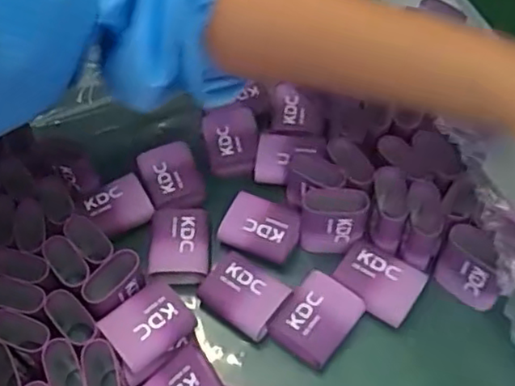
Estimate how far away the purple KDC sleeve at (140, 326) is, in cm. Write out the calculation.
Endpoints: (116, 353), (183, 302)
True size: about 4.3 cm
Size in the image = sqrt((183 - 116)^2 + (353 - 302)^2) = 84 px
Focal length: about 640 px
Distance = focal length * true size / size in the image = 640 * 4.3 / 84 = 32.8 cm
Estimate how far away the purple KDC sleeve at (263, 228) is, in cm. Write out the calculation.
Endpoints: (224, 214), (297, 243)
True size: about 4.5 cm
Size in the image = sqrt((297 - 224)^2 + (243 - 214)^2) = 79 px
Distance = focal length * true size / size in the image = 640 * 4.5 / 79 = 36.5 cm
